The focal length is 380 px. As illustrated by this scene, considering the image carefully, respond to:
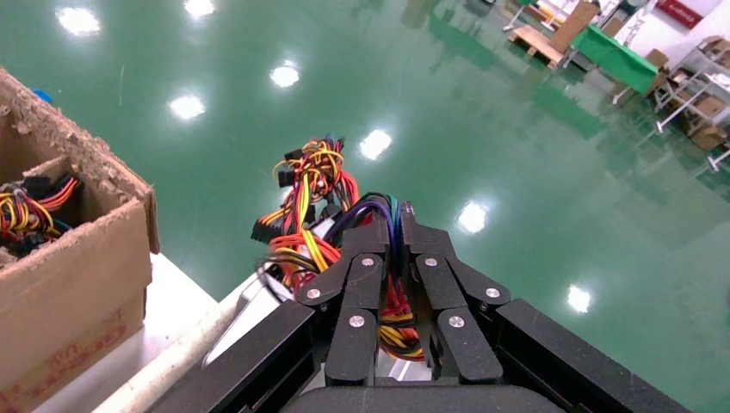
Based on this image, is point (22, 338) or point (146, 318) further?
point (146, 318)

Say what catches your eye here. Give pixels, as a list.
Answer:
- wires [313,249]

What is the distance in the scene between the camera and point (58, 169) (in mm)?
353

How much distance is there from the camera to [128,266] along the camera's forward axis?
15.16 inches

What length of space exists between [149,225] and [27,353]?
0.488 feet

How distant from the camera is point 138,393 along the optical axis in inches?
11.71

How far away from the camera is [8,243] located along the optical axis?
0.981ft

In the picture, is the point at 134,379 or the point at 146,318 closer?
the point at 134,379

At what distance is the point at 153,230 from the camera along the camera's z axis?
1.280 feet

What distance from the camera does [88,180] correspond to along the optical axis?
365 millimetres

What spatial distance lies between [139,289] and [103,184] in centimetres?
13.8

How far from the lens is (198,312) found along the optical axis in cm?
55.5

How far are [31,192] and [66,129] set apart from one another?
0.066m

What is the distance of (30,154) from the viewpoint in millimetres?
387

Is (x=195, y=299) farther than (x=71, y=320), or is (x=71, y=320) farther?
(x=195, y=299)

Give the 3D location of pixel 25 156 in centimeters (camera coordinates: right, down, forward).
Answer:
(-35.9, -5.7, 39.0)

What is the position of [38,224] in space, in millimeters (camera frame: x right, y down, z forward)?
(-283, 12, 319)
